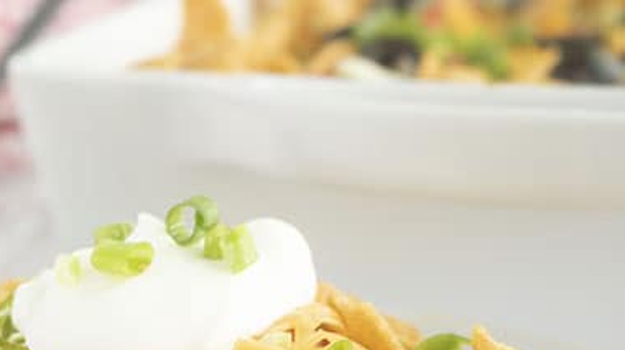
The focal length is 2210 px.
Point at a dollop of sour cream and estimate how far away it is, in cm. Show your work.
Location: (163, 306)
Edge pixels: (25, 339), (314, 270)
Size in pixels = sqrt((314 - 25)^2 + (339 - 270)^2) = 297 px
Actual size: about 5.4 cm
Depth = focal length * actual size / size in pixels = 2210 * 5.4 / 297 = 40.2 cm
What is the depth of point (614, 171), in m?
0.529
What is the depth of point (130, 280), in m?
0.405
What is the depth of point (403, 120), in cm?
54.4
